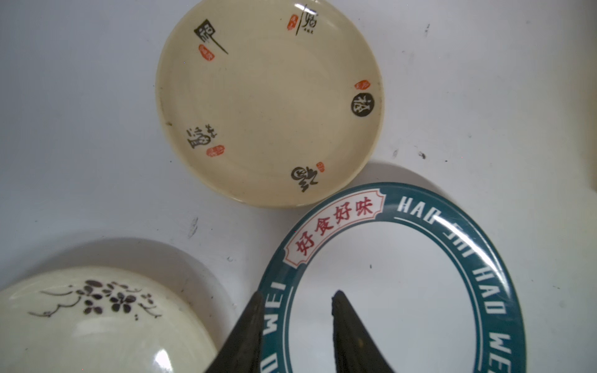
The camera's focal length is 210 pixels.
Operator: How far is pixel (123, 139) from where the picture was taken? Answer in a sentence.
Robot: It's roughly 13.8 centimeters from the lens.
Operator: How far is pixel (210, 185) from where the picture was taken? Answer in a sentence.
Robot: It's roughly 12.5 centimeters from the lens.
Operator: How far is pixel (357, 271) from where the picture was taken? Answer in a sentence.
Robot: It's roughly 14.8 centimeters from the lens.
Operator: How far is pixel (135, 177) from where the picture was taken? Answer in a sentence.
Robot: It's roughly 13.6 centimeters from the lens.
